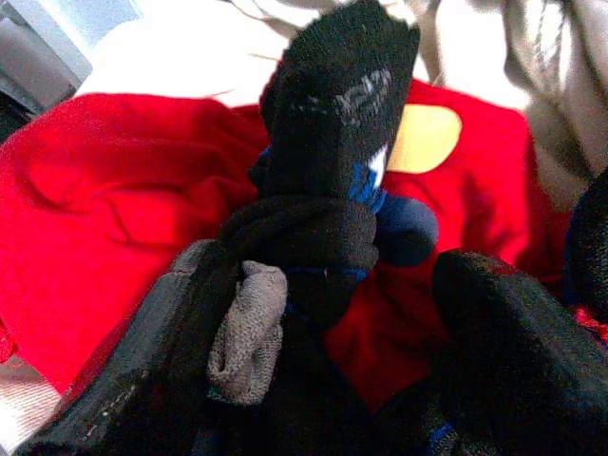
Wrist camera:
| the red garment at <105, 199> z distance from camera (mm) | 117 |
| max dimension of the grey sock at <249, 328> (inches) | 1.3 |
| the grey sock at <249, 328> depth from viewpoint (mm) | 84 |
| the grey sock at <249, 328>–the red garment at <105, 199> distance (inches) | 2.6 |
